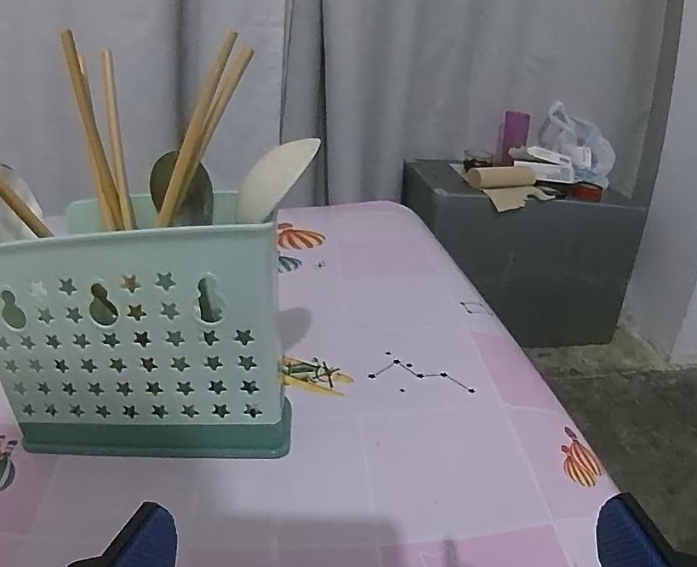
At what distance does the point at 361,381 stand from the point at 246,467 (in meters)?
0.11

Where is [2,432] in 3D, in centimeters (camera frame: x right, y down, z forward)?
(-24.9, 9.5, 30.4)

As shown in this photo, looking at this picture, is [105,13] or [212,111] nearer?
[212,111]

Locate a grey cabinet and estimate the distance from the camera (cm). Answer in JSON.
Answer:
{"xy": [525, 259], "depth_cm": 116.5}

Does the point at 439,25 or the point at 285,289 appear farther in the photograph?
the point at 439,25

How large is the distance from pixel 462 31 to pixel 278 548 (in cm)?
130.7

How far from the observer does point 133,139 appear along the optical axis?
42.60 inches

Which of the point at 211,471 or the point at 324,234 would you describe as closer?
the point at 211,471

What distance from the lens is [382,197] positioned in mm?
1329

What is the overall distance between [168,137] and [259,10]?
1.118ft

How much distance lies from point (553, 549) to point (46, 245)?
306mm

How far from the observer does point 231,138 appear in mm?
1087

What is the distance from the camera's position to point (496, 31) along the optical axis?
121.9 centimetres

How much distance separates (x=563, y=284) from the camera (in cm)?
121.6

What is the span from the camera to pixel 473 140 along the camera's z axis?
1.36m

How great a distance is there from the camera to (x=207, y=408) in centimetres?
28.6

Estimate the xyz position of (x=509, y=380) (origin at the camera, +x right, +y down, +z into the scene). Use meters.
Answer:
(0.120, 0.070, 0.373)

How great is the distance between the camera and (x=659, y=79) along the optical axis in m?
1.28
